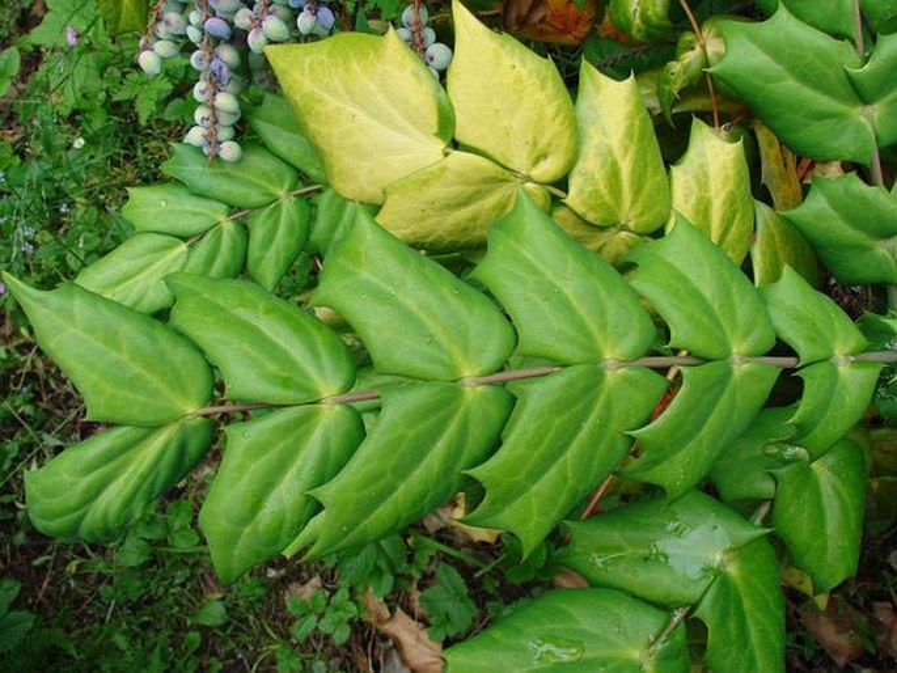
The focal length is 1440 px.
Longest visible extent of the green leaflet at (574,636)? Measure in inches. Maybe 3.7 inches.
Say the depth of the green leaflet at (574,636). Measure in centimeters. It's 56.2 centimeters away.
